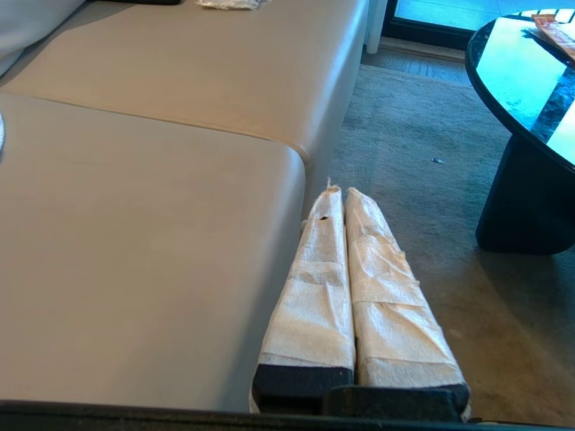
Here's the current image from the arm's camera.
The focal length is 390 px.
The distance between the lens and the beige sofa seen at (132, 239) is 40.1 centimeters.
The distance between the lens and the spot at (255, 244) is 41.3 centimeters.
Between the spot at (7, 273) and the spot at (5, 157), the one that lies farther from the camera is the spot at (5, 157).
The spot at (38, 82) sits 64.5 centimeters from the camera.
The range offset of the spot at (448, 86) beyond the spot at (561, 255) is 60.5 centimeters.
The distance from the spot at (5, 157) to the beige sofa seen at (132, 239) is 22.2 centimeters.
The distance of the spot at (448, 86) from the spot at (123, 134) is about 144.9 centimeters.
